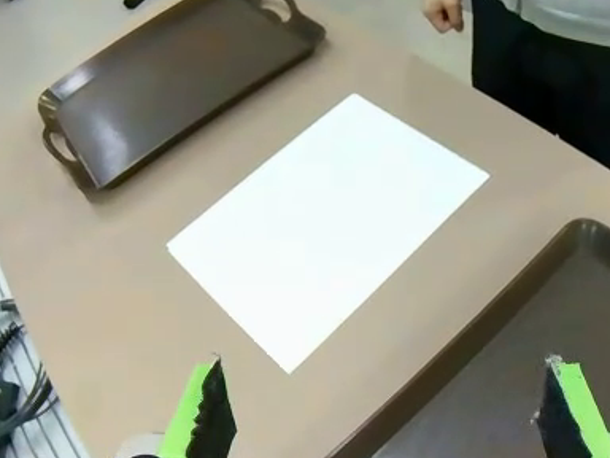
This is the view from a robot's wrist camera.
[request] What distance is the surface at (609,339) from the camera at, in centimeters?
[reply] 45.7cm
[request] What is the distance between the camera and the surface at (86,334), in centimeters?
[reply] 59.7cm
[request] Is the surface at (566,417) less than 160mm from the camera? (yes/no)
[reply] yes
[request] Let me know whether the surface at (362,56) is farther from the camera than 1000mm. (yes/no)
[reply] no
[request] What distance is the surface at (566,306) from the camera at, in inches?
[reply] 19.1in
